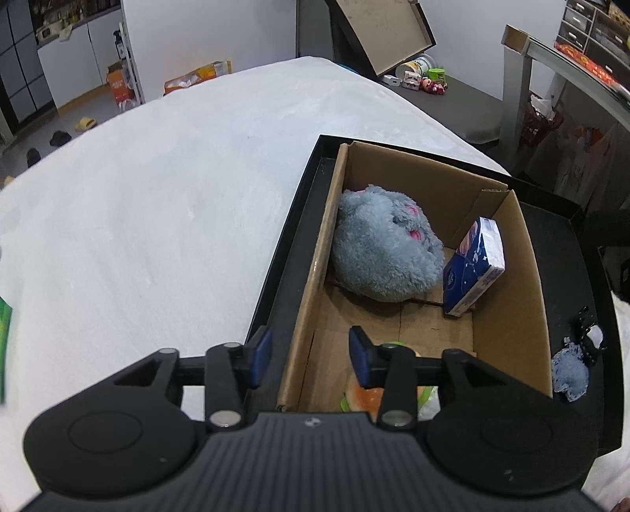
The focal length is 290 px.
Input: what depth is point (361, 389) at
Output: 6.8 in
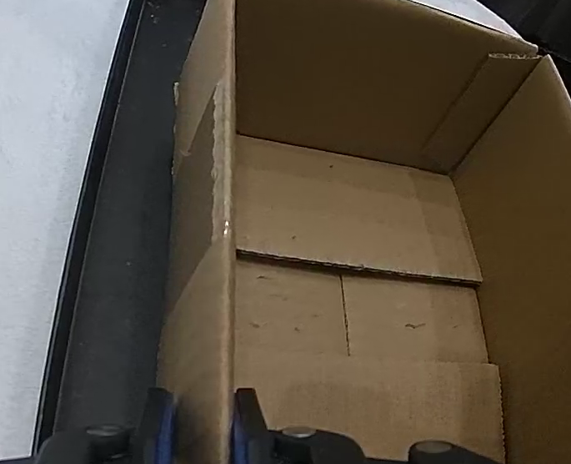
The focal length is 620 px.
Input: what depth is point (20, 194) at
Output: 9.8 in
